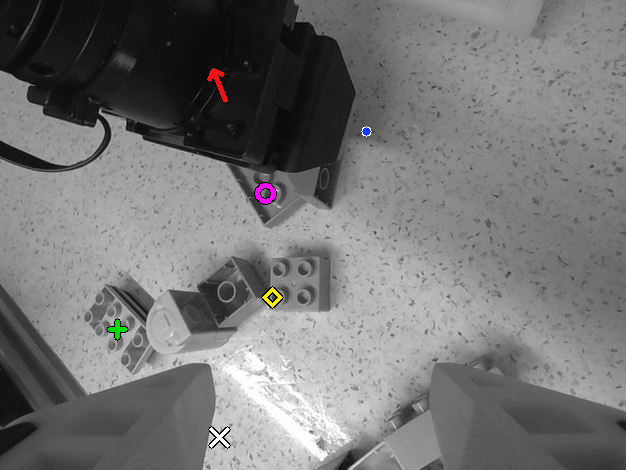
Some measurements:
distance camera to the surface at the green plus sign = 267 millimeters
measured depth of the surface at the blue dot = 249 millimeters
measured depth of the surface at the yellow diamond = 226 millimeters
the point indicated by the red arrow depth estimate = 140 millimeters
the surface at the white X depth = 245 millimeters
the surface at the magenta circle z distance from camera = 254 millimeters
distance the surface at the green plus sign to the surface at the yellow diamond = 123 millimeters
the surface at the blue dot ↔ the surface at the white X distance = 218 millimeters
